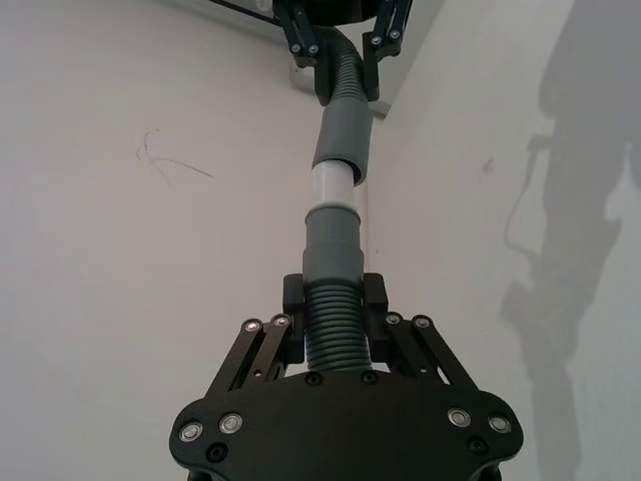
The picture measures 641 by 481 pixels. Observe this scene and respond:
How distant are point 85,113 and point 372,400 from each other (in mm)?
756

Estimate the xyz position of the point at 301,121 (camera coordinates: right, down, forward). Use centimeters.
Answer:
(-4.0, -27.7, 90.8)

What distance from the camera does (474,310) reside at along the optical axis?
34.1 cm

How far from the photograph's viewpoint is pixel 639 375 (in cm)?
19.7

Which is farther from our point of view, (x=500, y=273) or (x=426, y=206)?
(x=426, y=206)

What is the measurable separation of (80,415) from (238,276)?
268mm

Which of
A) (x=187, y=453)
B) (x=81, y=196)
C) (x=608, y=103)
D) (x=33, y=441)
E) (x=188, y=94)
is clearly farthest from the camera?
(x=188, y=94)

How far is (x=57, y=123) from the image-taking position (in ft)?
2.11

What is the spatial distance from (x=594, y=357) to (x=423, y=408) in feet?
0.58

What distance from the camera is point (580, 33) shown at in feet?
1.14

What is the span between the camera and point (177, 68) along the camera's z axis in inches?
32.96

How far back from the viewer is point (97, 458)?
41.6 centimetres

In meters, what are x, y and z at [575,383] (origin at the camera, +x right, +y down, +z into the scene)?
(0.149, 0.082, 0.227)

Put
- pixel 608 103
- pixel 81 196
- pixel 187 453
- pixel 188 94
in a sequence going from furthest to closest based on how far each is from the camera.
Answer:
pixel 188 94, pixel 81 196, pixel 608 103, pixel 187 453

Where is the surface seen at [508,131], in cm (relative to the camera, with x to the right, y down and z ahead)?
(18.9, -11.0, 39.1)

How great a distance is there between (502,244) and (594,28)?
0.654 feet

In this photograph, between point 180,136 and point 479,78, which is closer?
point 479,78

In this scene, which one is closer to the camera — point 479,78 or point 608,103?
point 608,103

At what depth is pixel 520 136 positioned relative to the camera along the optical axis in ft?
1.21

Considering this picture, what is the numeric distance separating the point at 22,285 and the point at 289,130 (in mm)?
575

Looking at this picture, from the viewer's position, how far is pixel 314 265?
0.17 metres

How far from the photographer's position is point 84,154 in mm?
629

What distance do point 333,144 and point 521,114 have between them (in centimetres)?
27.8
